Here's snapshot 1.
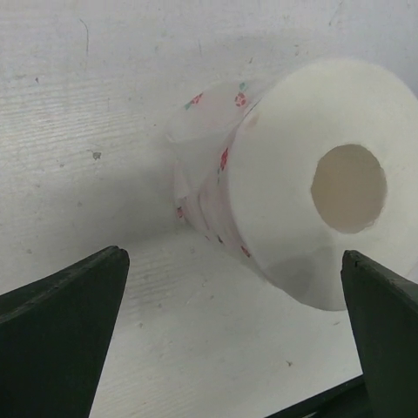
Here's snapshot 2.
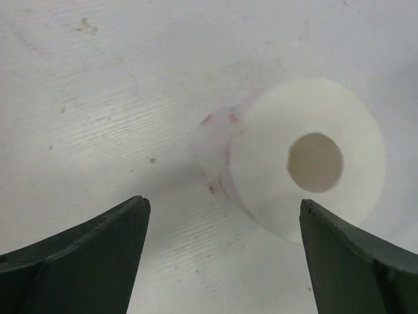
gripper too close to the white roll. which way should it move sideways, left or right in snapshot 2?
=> left
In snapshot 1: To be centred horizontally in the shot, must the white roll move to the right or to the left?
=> left
